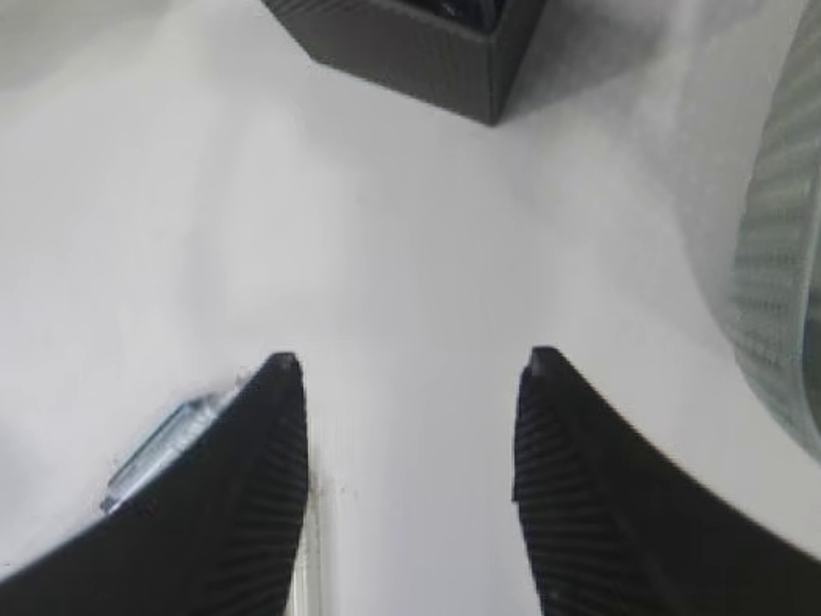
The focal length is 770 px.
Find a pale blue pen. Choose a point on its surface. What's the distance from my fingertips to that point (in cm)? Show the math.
Where the fingertips would meet: pixel (405, 371), depth ≈ 12.1 cm
Pale blue pen: pixel (168, 441), depth ≈ 26.2 cm
Forward = object depth − fingertip depth = 26.2 − 12.1 = 14.1 cm
Right of the fingertips ≈ -8.2 cm
Down from the fingertips ≈ 5.3 cm
Total distance = √(forward² + right² + down²) = √(14.1² + (-8.2)² + 5.3²) = 17.2 cm
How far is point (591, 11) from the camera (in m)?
0.265
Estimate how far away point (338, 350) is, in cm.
26.6
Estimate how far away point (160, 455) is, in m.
0.261
